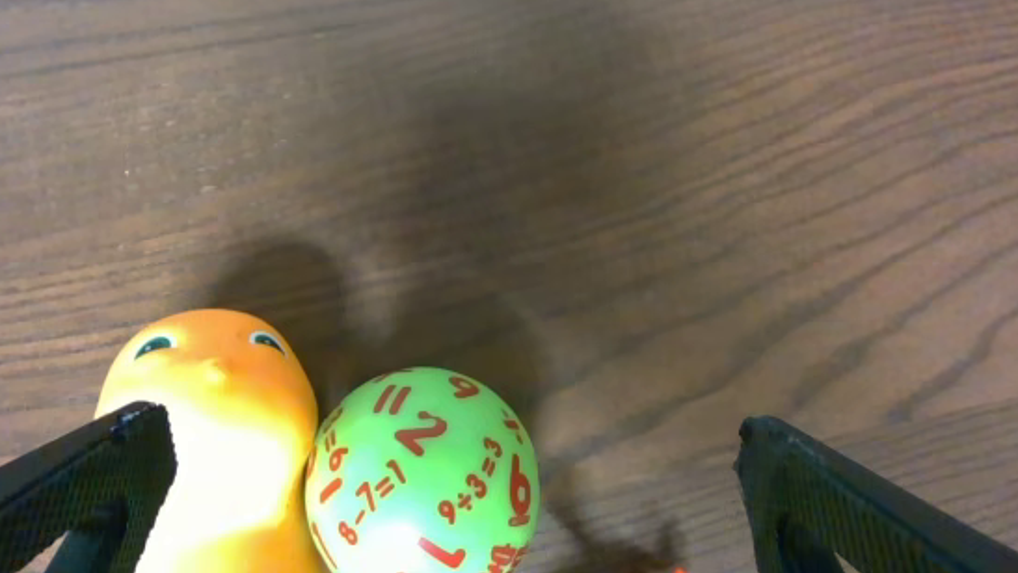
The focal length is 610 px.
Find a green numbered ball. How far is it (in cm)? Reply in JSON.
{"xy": [421, 464], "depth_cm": 14.7}
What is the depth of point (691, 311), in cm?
21.9
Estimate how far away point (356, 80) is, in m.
0.243
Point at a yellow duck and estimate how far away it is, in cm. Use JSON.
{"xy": [209, 363], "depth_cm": 15.6}
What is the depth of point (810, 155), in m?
0.233
